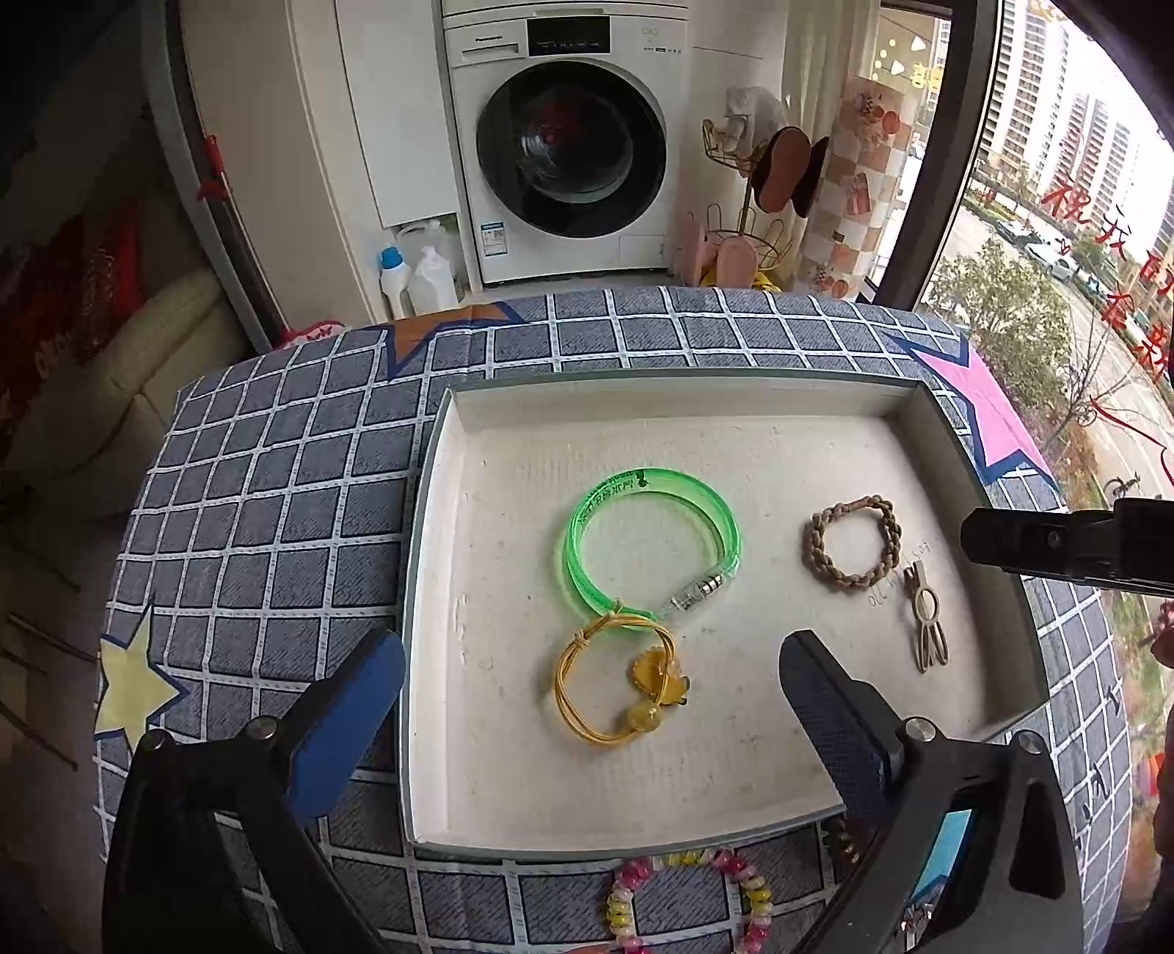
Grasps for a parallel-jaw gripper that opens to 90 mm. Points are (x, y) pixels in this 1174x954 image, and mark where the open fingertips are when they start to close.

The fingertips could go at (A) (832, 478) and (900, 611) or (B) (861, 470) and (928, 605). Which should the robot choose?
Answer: A

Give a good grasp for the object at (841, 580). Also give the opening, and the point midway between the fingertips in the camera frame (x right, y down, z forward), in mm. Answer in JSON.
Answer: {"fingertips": [[782, 562], [916, 530]], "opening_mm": 90, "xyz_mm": [134, 22, 200]}

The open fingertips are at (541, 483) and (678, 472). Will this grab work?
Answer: No

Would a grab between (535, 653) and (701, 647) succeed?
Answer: Yes

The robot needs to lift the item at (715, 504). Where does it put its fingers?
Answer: [[566, 504], [699, 631]]

